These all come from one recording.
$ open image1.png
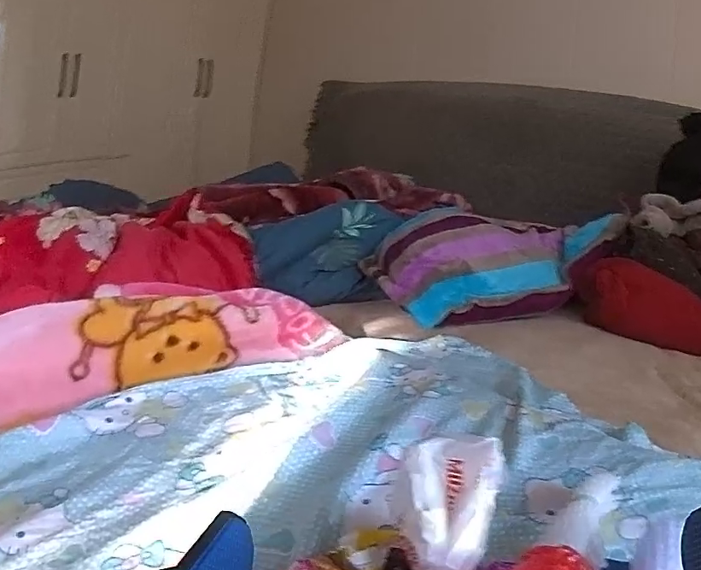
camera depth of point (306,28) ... 2.71 metres
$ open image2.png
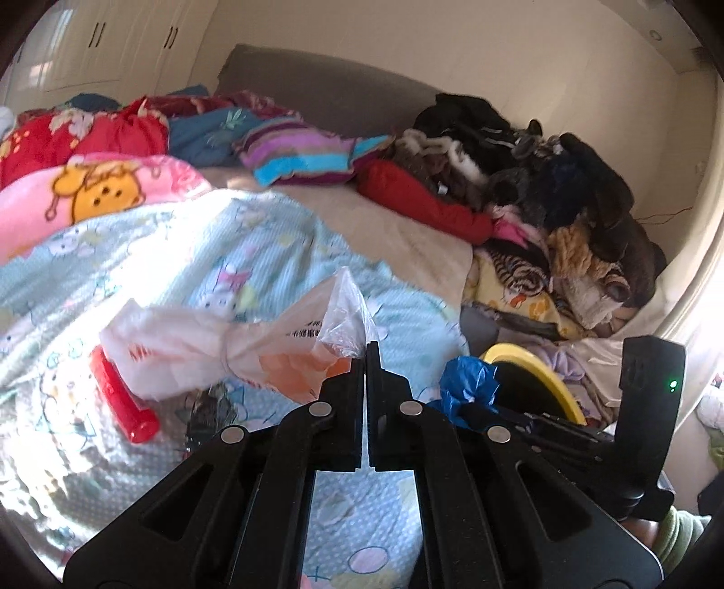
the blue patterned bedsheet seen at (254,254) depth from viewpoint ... 0.39 metres
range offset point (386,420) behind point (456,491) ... 0.03 metres
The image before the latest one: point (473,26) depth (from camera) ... 2.03 metres
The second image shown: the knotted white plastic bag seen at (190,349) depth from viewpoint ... 0.14 metres
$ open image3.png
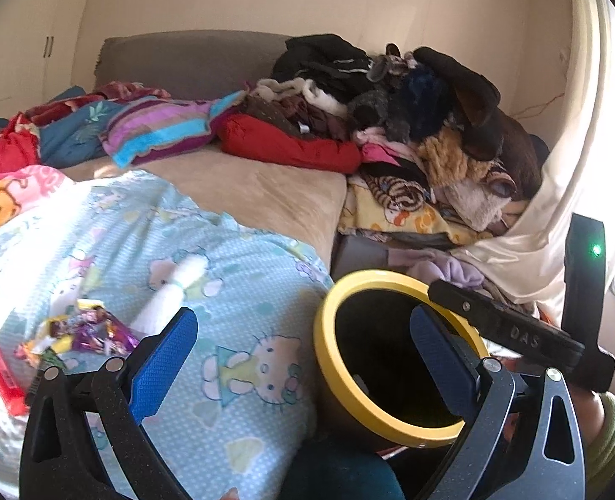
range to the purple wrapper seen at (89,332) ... 0.18 metres
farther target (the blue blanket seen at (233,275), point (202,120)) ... point (202,120)
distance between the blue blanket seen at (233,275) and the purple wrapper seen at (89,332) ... 0.20 metres
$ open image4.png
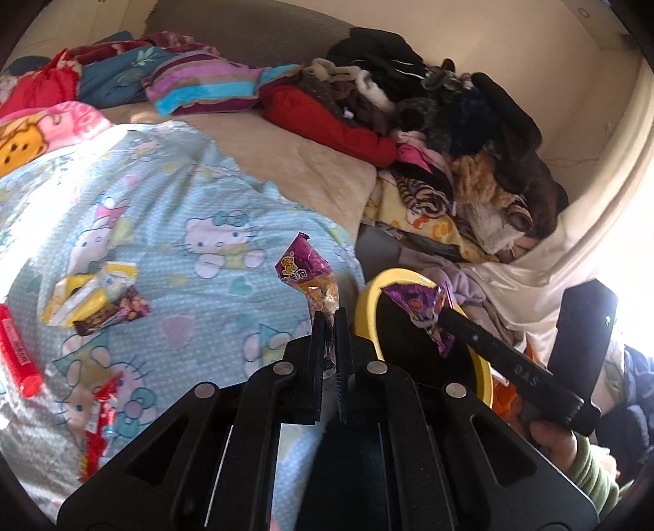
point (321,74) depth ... 0.75 metres
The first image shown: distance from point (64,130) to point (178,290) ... 2.18 metres
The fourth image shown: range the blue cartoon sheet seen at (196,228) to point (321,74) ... 0.81 metres
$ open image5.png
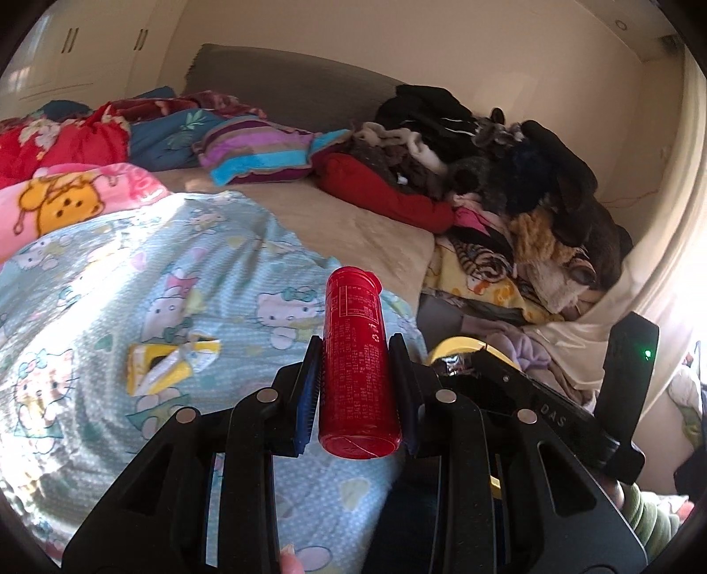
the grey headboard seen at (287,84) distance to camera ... 1.30 metres
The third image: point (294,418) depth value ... 0.22 metres
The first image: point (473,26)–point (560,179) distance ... 0.90 metres
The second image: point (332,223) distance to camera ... 0.62 metres
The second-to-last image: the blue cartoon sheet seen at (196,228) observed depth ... 0.29 metres
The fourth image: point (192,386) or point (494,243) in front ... point (192,386)
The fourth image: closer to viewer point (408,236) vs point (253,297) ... point (253,297)
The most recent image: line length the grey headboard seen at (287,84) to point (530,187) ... 1.44 metres
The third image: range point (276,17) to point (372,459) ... 1.98 metres
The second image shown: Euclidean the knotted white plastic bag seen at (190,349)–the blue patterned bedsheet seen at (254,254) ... 0.27 metres
